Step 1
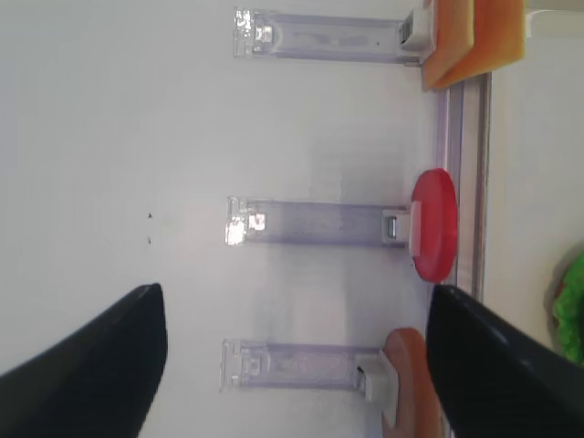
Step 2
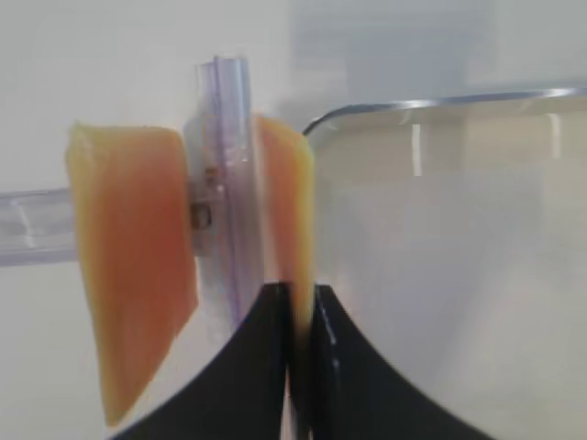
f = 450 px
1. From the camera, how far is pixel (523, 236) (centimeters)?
Roughly 21.2 cm from the viewpoint.
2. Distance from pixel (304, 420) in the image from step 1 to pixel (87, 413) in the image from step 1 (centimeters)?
About 31.9 cm, straight-line.
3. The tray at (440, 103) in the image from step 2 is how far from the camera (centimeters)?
The camera is 19.4 cm from the tray at (440, 103) in the image from step 2.
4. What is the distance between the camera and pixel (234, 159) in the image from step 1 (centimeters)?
36.8 cm from the camera.
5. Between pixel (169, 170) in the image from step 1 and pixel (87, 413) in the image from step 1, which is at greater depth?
It would be pixel (169, 170) in the image from step 1.
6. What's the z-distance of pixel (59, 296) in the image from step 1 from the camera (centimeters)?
It's about 36.0 cm away.
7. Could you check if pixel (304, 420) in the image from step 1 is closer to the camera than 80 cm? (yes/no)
yes
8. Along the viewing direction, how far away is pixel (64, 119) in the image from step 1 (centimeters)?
It's about 36.6 cm away.
